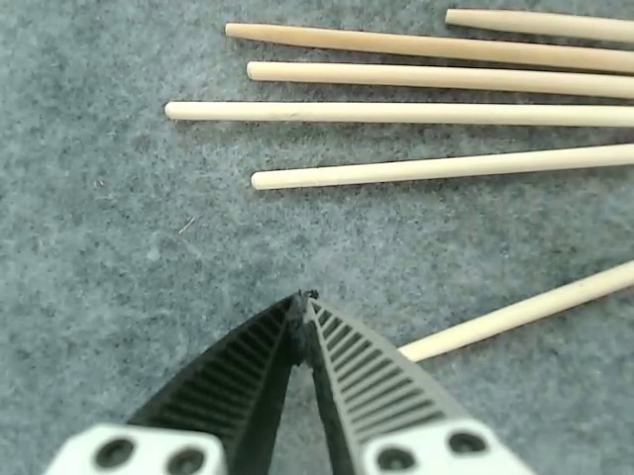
Where along the depth axis is the spot at (369, 54), counting from the camera?

Estimated at 0.142 m.

Where along the depth axis is the spot at (79, 83), counting from the camera?

Estimated at 0.155 m.

Where along the depth axis is the spot at (362, 409), counting from the camera?

Estimated at 0.086 m.

Where along the depth axis is the spot at (162, 316), counting from the camera?

Estimated at 0.144 m.

Where along the depth axis is the spot at (143, 327), counting from the camera?

Estimated at 0.145 m.

Where along the depth axis is the spot at (409, 303), counting from the camera?

Estimated at 0.134 m.

